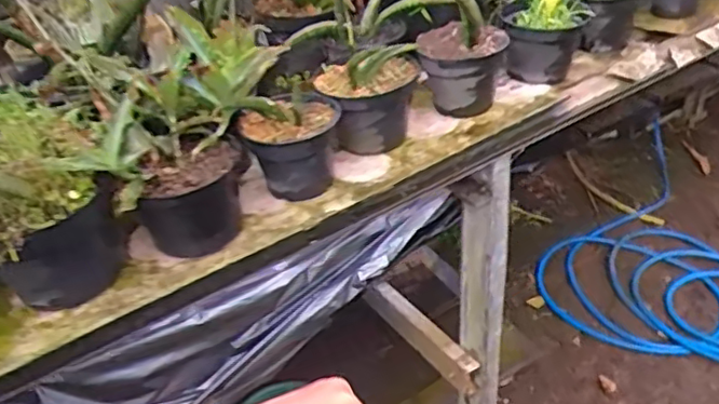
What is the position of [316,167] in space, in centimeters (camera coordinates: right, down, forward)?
(-5.0, -4.0, 76.9)

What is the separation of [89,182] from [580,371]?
1.71 meters

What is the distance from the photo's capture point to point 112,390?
122.2 cm

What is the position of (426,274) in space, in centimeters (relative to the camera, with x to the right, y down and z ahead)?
(22.8, 24.6, 222.0)

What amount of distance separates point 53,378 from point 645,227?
2086 millimetres

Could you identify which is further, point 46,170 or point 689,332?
point 689,332

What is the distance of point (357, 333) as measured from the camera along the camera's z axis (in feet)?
5.80

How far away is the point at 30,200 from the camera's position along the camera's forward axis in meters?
0.62

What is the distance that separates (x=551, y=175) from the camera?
2557mm

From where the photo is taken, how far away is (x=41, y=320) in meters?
0.68

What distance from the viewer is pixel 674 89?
1824 mm

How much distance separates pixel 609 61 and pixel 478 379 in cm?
63.0

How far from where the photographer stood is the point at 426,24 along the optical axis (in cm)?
92.9

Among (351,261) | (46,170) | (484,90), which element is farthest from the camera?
(351,261)

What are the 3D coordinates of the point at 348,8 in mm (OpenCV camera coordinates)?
(-17, -283, 959)

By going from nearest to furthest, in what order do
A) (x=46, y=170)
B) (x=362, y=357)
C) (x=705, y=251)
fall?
(x=46, y=170) < (x=362, y=357) < (x=705, y=251)

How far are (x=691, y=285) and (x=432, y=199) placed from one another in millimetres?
1284

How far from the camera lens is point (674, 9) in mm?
1199

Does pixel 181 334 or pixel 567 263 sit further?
pixel 567 263

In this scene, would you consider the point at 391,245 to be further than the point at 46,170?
Yes

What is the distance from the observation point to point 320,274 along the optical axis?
4.582ft

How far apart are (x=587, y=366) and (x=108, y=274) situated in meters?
1.65

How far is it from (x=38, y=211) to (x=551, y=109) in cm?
67.5
